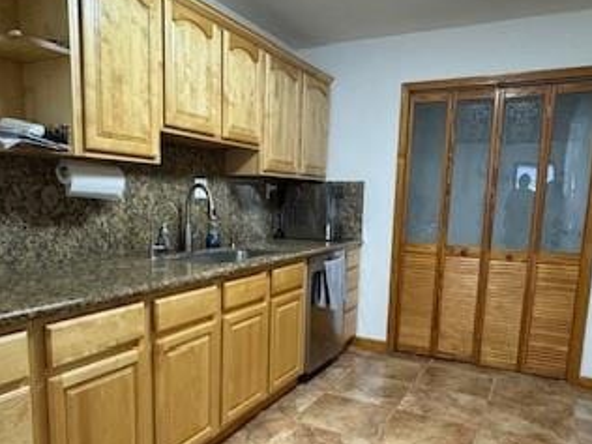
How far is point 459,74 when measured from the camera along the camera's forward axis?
11.2 feet

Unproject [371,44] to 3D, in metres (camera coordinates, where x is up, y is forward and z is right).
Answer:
(1.25, 3.64, 0.52)

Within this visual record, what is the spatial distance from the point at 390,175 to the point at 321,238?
686 millimetres

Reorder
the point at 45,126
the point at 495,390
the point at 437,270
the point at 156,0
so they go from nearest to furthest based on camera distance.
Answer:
the point at 45,126, the point at 156,0, the point at 495,390, the point at 437,270

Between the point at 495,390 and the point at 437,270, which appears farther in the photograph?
the point at 437,270

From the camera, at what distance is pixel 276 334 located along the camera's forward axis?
2559 millimetres

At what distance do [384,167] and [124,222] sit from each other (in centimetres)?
200

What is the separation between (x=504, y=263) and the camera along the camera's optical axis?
3344 mm

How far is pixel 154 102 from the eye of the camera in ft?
6.88

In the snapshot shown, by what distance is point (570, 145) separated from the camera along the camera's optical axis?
3.21 m

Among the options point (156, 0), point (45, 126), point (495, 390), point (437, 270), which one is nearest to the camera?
point (45, 126)

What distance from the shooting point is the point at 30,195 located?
1.90 m

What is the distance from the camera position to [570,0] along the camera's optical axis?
298 centimetres

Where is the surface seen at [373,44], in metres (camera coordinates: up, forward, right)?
(1.24, 3.64, 0.53)

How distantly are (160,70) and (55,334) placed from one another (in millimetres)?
1270

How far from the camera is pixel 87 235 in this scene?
7.04 feet

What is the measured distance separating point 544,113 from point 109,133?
270cm

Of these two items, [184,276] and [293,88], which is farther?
[293,88]

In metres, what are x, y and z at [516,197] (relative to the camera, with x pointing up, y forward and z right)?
(0.14, 3.32, 1.44)

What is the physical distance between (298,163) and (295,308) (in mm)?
1081

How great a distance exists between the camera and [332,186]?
12.3 ft

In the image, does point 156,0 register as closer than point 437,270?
Yes

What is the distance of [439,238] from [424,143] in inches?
27.2
